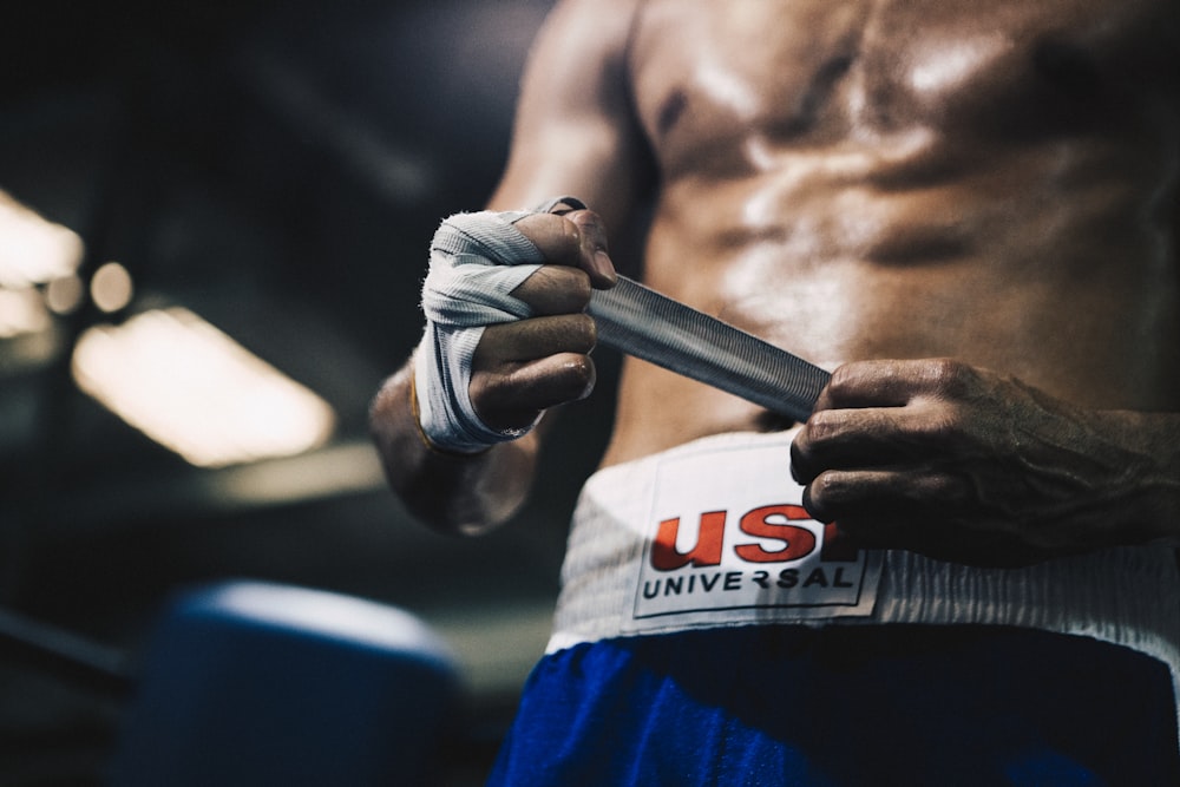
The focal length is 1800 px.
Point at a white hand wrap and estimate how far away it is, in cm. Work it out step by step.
Location: (464, 320)
Endpoints: (440, 447), (492, 214)
Size in pixels = sqrt((492 - 440)**2 + (447 - 214)**2) = 239 px
Actual size ~ 10.3 cm
Depth = focal length * actual size / size in pixels = 1800 * 10.3 / 239 = 77.6 cm
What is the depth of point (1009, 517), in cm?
77.3
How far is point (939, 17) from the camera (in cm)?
96.2
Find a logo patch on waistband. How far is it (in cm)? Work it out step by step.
Location: (743, 546)
Endpoints: (644, 523), (876, 579)
Size in pixels = sqrt((876 - 644)**2 + (579 - 523)**2) = 239 px
Actual size ~ 11.2 cm
Depth = focal length * actual size / size in pixels = 1800 * 11.2 / 239 = 84.4 cm
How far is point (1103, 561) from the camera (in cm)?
82.4
